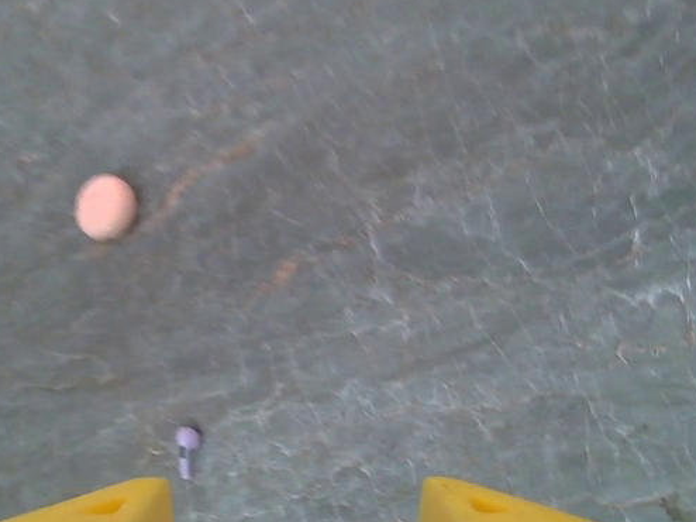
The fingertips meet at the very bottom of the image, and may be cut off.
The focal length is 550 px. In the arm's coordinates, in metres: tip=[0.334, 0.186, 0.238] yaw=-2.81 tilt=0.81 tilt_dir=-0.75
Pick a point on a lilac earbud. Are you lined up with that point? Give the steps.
Lilac earbud: pixel (189, 439)
Where the gripper would land if it went straight down: (482, 452)
Gap right in the image ≈ -0.177 m
Gap up in the image ≈ 0.006 m
Image right, in the arm's axes = (cos(yaw), sin(yaw)) = (cos(-2.81), sin(-2.81)) = (-0.946, -0.326)
Image up, in the arm's axes = (-sin(yaw), cos(yaw)) = (0.326, -0.946)
Move = gap right × image right + gap up × image up = -0.177 × (-0.946, -0.326) + 0.006 × (0.326, -0.946) = (0.169, 0.052) m
New position = tip + move = (0.334, 0.186) + (0.169, 0.052) = (0.503, 0.238) m
Distance to move = √(0.169² + 0.052²) = 0.177 m
Lined up (within 0.02 m)? 0.177 ≥ 0.02, so no
